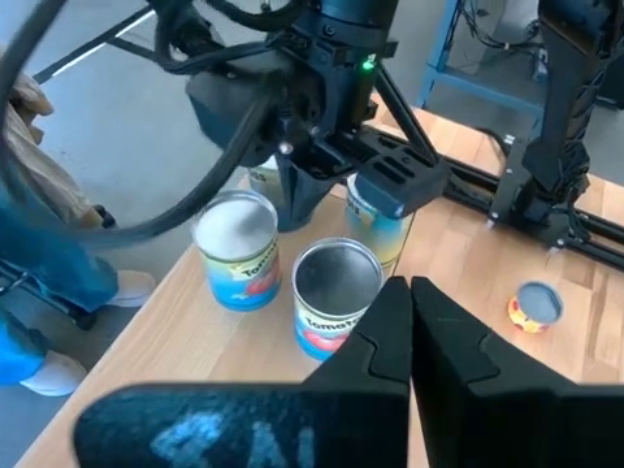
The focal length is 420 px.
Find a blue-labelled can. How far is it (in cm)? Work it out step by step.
Location: (235, 226)
Endpoints: (202, 253), (277, 248)
Span in pixels = √((277 − 202)² + (253 − 248)²) = 75 px
Actual span ≈ 5.7 cm
Distance = focal length × actual span ÷ span in pixels = 420 × 5.7 ÷ 75 = 31.9 cm
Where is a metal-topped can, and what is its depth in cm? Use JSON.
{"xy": [380, 232], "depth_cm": 37.4}
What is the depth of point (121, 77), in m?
1.94
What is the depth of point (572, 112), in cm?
45.6
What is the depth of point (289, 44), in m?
0.22
